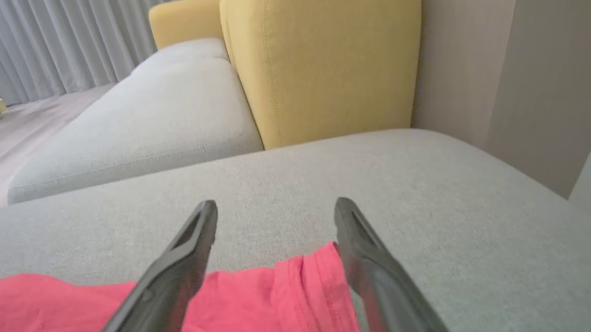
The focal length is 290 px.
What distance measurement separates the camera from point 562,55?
1.489ft

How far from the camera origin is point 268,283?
198mm

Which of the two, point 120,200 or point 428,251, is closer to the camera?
point 428,251

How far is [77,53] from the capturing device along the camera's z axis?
10.265ft

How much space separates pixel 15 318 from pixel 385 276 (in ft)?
0.828

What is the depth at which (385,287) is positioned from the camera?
2.83 inches

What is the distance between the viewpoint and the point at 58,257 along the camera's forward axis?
0.877ft

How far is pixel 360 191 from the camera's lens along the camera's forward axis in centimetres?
32.9

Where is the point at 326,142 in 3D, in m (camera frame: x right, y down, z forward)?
(0.049, -0.038, 0.479)

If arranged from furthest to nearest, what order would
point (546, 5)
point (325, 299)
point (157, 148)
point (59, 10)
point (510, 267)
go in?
point (59, 10) > point (157, 148) > point (546, 5) > point (510, 267) > point (325, 299)

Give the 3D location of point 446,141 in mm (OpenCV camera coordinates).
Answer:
(221, -35, 448)

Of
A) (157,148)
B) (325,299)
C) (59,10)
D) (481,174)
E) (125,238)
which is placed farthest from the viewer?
(59,10)

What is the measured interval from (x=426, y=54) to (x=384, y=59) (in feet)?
0.281

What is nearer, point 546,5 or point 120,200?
point 120,200

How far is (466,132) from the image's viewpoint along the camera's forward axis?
1.719 ft

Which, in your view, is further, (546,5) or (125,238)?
(546,5)

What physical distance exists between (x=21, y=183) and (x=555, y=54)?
970 millimetres

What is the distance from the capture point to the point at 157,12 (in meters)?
2.503

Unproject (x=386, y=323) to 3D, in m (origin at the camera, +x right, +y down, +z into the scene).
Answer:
(0.021, 0.036, 0.065)

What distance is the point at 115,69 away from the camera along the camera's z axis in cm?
327.6

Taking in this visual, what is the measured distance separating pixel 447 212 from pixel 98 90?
12.339 ft

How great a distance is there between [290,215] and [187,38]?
273.4cm

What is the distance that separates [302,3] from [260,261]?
0.411 meters
